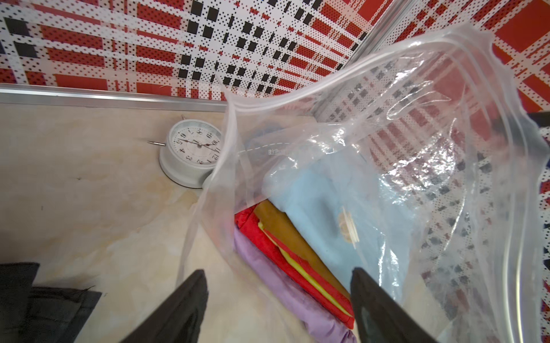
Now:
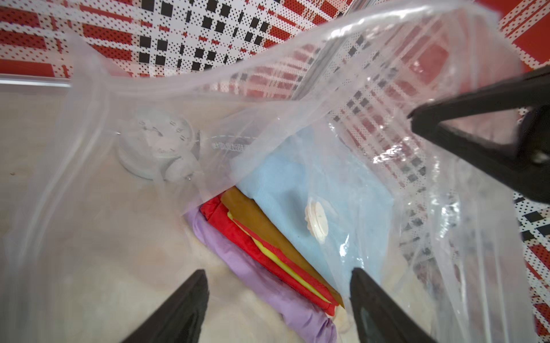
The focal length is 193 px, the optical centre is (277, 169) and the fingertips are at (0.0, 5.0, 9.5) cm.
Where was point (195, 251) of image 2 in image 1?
[227, 257]
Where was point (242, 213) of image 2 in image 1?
[273, 225]
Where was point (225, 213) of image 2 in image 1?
[256, 223]
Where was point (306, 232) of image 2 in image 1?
[334, 247]
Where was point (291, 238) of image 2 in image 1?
[319, 252]
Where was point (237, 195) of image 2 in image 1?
[269, 207]
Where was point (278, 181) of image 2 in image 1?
[308, 197]
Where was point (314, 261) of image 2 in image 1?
[340, 275]
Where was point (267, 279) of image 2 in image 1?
[292, 288]
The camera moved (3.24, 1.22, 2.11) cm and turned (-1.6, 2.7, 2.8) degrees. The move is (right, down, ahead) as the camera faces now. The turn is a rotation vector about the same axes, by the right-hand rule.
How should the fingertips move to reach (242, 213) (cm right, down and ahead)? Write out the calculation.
In image 1: (273, 225)
Lens distortion: small
With the camera's turn undone = (273, 225) rotated by (1.6, -2.7, -2.8) degrees = (267, 220)
Shift in x = 267 - 242 = 25 px
Pixels from centre = 267 - 277 = -10 px
Depth = (focal length * move right - pixels from centre * move ahead) / shift = (193 * 3.24 - (-10) * 2.11) / 25 = (625.32 - (-21.1)) / 25 = 646.42 / 25 = 25.9 cm
Right of the camera ~ -4.7 cm
Down from the camera ~ 5.5 cm
From the fingertips = (right, down, depth) - fingertips = (-4.7, 5.5, 25.9) - (0.0, 5.0, 9.5) = (-4.7, 0.5, 16.4) cm
Between the fingers? no
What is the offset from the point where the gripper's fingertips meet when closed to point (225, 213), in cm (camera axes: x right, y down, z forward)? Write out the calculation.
In image 1: (256, 223)
Lens distortion: small
With the camera's turn undone = (256, 223) rotated by (1.6, -2.7, -2.8) degrees = (249, 219)
Shift in x = 249 - 225 = 24 px
Pixels from centre = 249 - 277 = -28 px
Depth = (focal length * move right - pixels from centre * move ahead) / shift = (193 * 3.24 - (-28) * 2.11) / 24 = (625.32 - (-59.08)) / 24 = 684.4 / 24 = 28.5 cm
Right of the camera ~ -7.7 cm
Down from the camera ~ 6.0 cm
From the fingertips = (right, down, depth) - fingertips = (-7.7, 6.0, 28.5) - (0.0, 5.0, 9.5) = (-7.7, 1.0, 19.0) cm
Between the fingers? no
